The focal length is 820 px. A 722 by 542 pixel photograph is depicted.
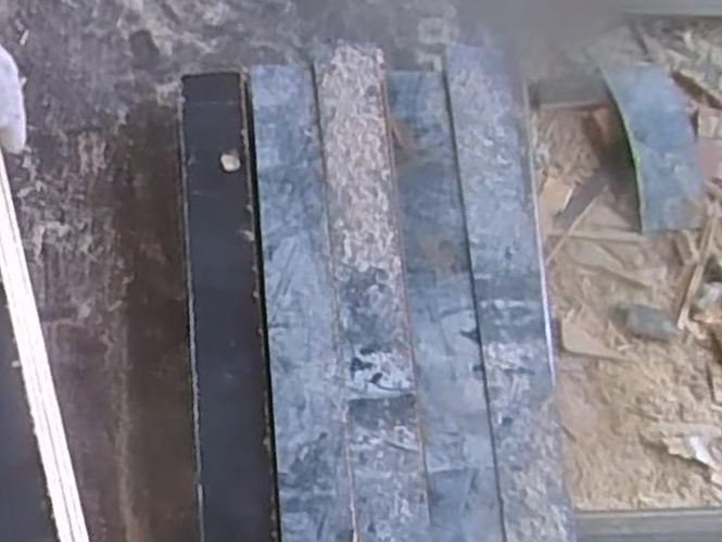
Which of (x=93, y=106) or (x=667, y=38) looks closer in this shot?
(x=93, y=106)

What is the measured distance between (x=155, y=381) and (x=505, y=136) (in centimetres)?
31.8

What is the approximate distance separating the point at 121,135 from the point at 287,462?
310 mm

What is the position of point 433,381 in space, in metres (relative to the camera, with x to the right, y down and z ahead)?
(0.049, 0.075, 0.555)

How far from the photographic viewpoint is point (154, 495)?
0.572m

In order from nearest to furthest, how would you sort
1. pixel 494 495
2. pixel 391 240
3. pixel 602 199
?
pixel 494 495 < pixel 391 240 < pixel 602 199

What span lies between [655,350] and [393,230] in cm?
26.9

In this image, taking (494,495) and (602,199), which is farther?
(602,199)

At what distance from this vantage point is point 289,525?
1.680 ft

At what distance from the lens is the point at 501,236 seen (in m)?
0.598

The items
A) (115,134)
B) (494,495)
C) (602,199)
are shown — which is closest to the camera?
(494,495)

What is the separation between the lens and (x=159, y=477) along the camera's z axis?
576 millimetres

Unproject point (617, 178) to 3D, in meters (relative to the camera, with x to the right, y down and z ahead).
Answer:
(0.233, -0.083, 0.759)

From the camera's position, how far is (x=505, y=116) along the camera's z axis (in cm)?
63.1

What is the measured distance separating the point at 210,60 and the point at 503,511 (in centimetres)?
43.0

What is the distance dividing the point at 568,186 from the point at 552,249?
0.215ft

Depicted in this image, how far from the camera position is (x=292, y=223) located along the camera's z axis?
58.6 cm

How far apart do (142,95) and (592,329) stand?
42.6 cm

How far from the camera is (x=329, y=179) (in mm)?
598

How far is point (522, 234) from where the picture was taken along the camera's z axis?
600mm

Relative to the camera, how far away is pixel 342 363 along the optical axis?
1.810 ft

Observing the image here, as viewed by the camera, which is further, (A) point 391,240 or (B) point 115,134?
(B) point 115,134

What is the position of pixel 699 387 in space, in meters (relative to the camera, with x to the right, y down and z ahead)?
(0.285, 0.098, 0.696)
